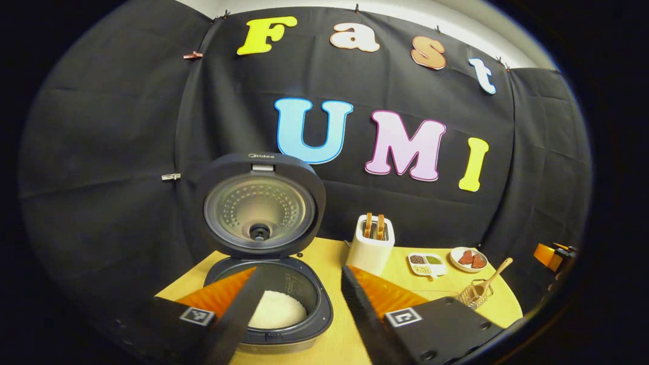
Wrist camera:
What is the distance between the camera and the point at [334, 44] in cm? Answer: 66.8 cm
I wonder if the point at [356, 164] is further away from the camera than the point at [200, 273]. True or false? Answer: true
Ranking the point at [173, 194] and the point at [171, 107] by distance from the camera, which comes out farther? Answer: the point at [173, 194]
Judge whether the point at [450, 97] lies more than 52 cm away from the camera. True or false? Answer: true
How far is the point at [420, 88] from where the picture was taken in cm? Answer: 68.0 cm
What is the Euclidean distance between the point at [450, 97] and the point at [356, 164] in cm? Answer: 60.2 cm
